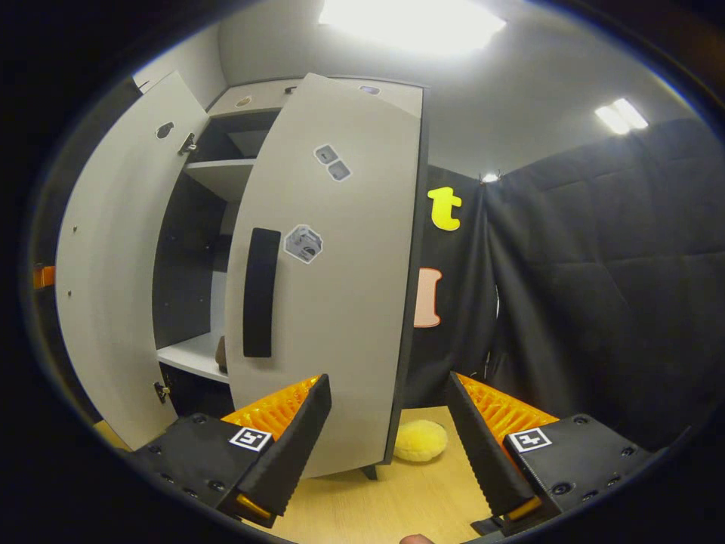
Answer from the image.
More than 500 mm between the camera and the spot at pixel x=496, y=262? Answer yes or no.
Yes

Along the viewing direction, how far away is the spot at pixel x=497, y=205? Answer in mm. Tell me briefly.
I'd estimate 1140 mm.

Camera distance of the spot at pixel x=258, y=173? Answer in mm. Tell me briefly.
The camera is 271 mm from the spot at pixel x=258, y=173.

